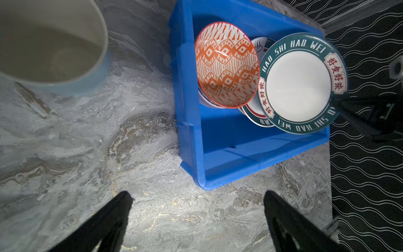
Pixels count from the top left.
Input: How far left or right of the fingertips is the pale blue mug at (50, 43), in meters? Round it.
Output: 0.19 to the left
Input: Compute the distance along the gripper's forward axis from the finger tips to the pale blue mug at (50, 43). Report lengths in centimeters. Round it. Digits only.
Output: 14
